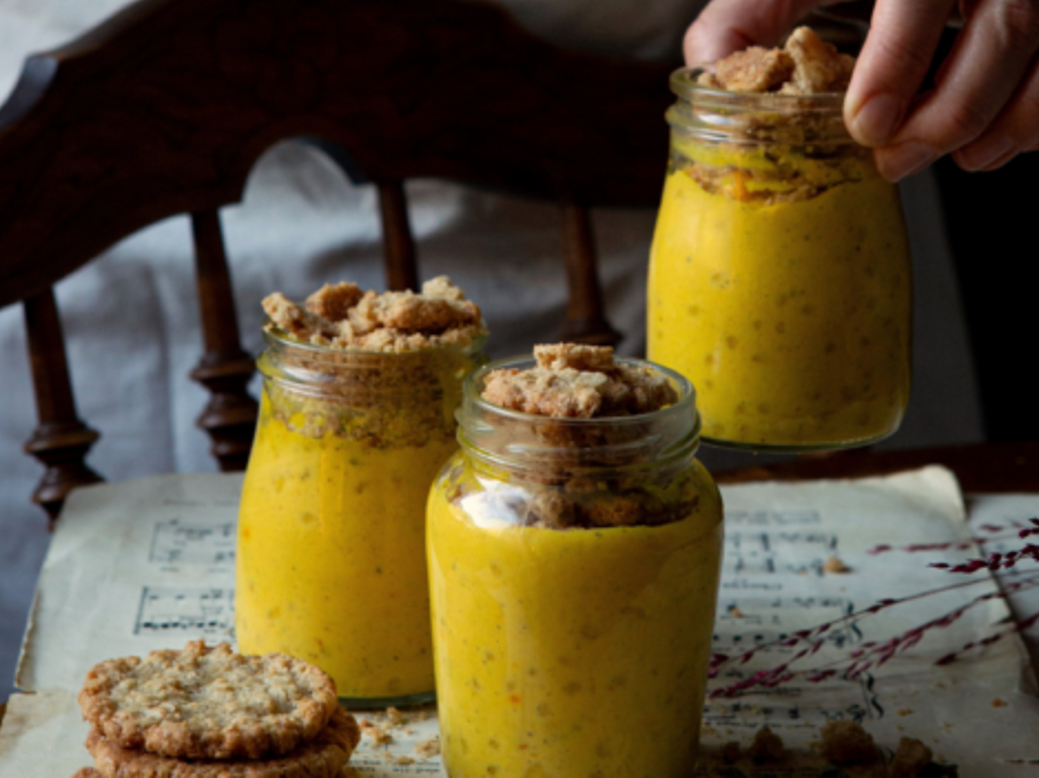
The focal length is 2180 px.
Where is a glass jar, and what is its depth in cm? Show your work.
Pixel: (780, 273)
Endpoints: (696, 69), (820, 446)
Size in the image = √((820 - 696)² + (446 - 69)²) = 397 px
Physical size ≈ 9.7 cm
Distance = focal length × physical size / size in the image = 2180 × 9.7 / 397 = 53.3 cm
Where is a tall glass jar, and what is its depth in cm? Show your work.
Pixel: (574, 590)
Endpoints: (530, 360), (566, 776)
Size in the image = √((566 - 530)² + (776 - 360)²) = 418 px
Physical size ≈ 9.0 cm
Distance = focal length × physical size / size in the image = 2180 × 9.0 / 418 = 46.9 cm
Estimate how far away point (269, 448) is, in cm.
52.5
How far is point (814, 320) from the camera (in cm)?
53.3
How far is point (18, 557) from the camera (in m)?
0.763
